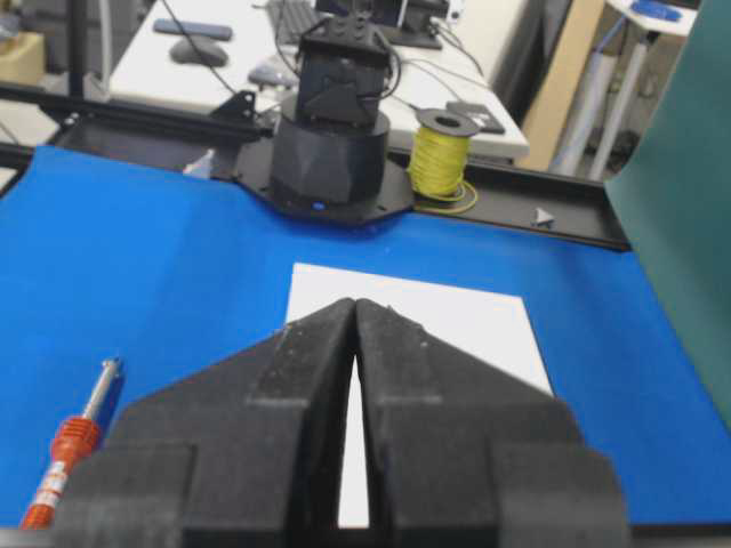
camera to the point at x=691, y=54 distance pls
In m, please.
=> The point at x=691, y=54 sits about 0.631 m away.
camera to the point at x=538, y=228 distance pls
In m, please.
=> The point at x=538, y=228 sits about 0.760 m away.
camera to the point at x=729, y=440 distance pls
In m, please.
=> The point at x=729, y=440 sits about 0.534 m away.
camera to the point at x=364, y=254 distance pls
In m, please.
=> The point at x=364, y=254 sits about 0.658 m away.
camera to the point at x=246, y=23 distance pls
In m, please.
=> The point at x=246, y=23 sits about 1.315 m away.
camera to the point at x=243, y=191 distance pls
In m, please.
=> The point at x=243, y=191 sits about 0.703 m away.
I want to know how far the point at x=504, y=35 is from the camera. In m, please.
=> Close to 1.937 m.
